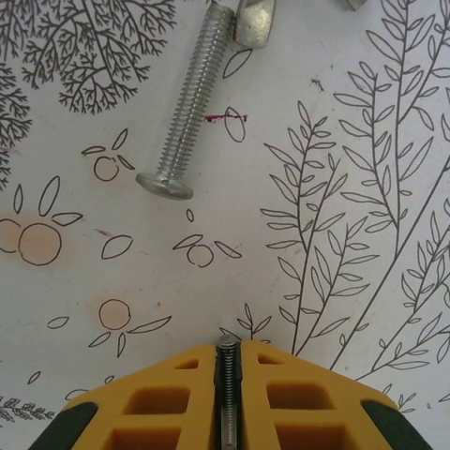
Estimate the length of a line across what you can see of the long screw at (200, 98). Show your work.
Actual size ~ 3.8 cm
Edges: (160, 194), (234, 18)
Size in pixels = sqrt((234 - 160)**2 + (194 - 18)**2) = 191 px
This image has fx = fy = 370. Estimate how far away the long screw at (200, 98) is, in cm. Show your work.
Depth = focal length * actual size / size in pixels = 370 * 3.8 / 191 = 7.4 cm
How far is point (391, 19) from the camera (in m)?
0.072
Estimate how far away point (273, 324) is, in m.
0.092
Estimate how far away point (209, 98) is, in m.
0.077
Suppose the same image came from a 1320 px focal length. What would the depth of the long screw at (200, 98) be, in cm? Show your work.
Depth = focal length * actual size / size in pixels = 1320 * 3.8 / 191 = 26.3 cm
